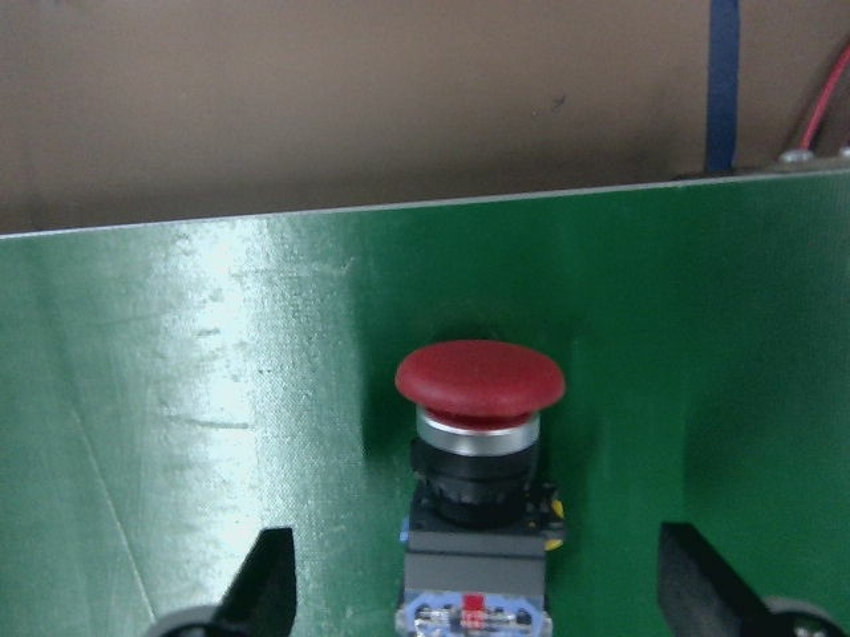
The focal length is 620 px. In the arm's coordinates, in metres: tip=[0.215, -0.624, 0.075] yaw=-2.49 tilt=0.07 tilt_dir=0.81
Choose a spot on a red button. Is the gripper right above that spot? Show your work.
Red button: pixel (470, 381)
Going straight down, the gripper lands at: (473, 540)
Error right in the picture ~ 0.000 m
Error up in the picture ~ 0.044 m
Picture right, in the arm's axes = (cos(yaw), sin(yaw)) = (cos(-2.49), sin(-2.49)) = (-0.795, -0.606)
Picture up, in the arm's axes = (-sin(yaw), cos(yaw)) = (0.606, -0.795)
Move = error right * picture right + error up * picture up = 0.000 * (-0.795, -0.606) + 0.044 * (0.606, -0.795) = (0.027, -0.035) m
New position = tip + move = (0.215, -0.624) + (0.027, -0.035) = (0.242, -0.659) m
Distance to move = sqrt(0.027**2 + (-0.035)**2) = 0.044 m
Lined up (within 0.02 m)? 0.044 >= 0.02, so no
